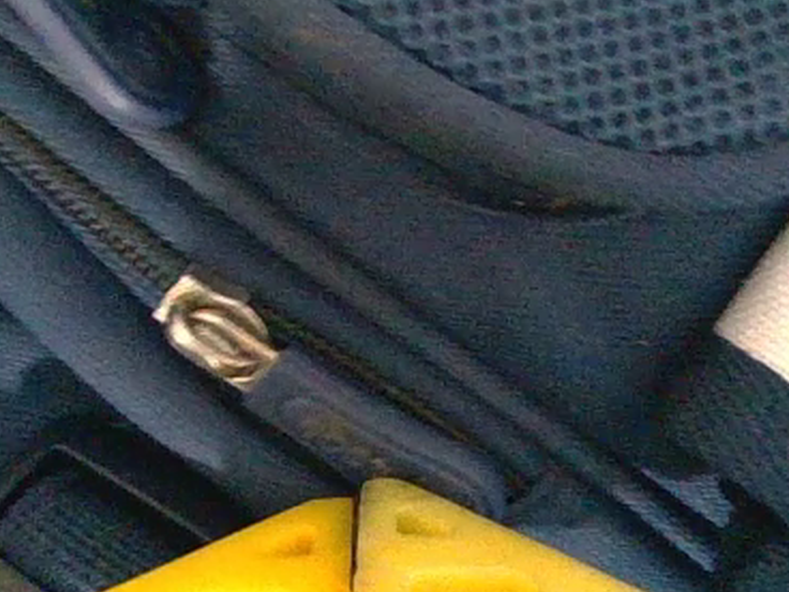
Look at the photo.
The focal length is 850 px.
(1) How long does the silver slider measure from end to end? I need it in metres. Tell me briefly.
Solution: The physical length of the silver slider comes to roughly 0.013 m.
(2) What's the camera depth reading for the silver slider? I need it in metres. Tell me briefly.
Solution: The silver slider lies at roughly 0.086 m from the camera.
